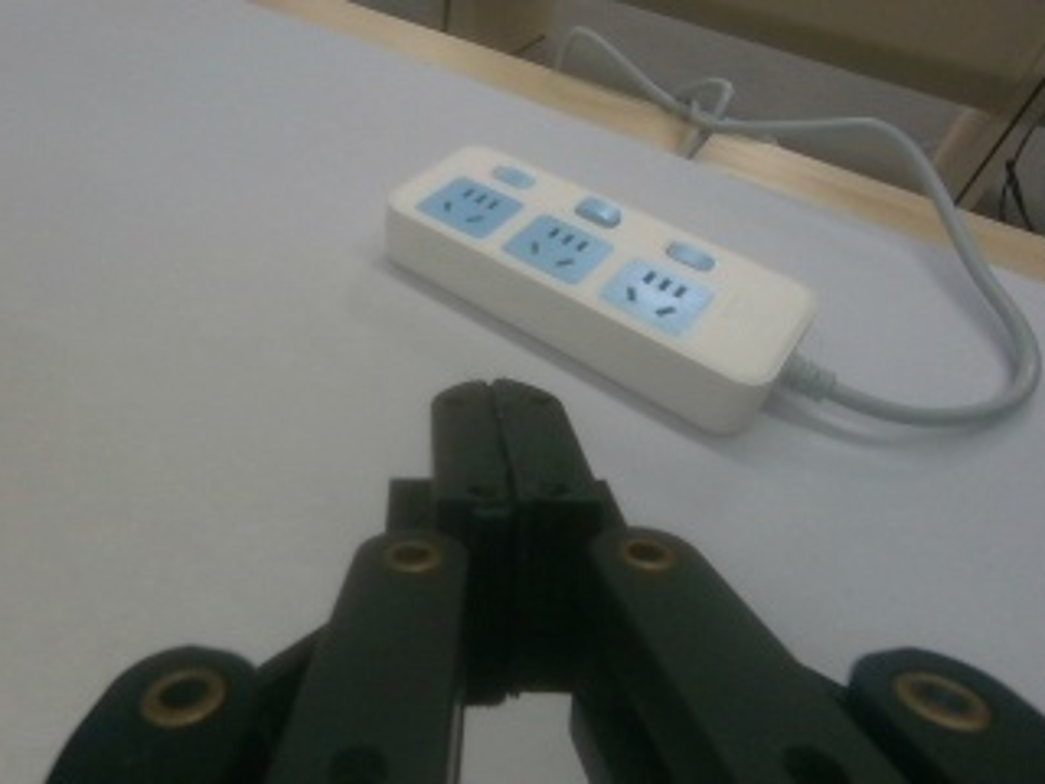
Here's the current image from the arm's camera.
Input: So how long's the power strip?
Output: 16.4 centimeters
